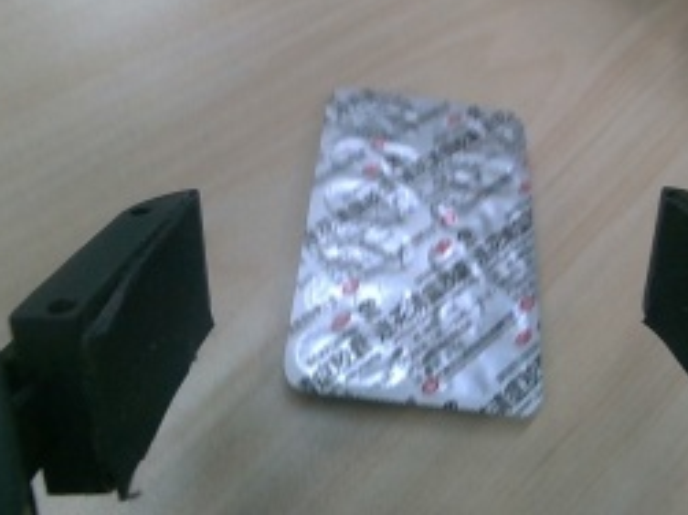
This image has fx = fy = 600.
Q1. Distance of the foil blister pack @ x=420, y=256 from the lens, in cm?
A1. 14.6 cm

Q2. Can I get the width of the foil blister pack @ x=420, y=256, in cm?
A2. 5.8 cm

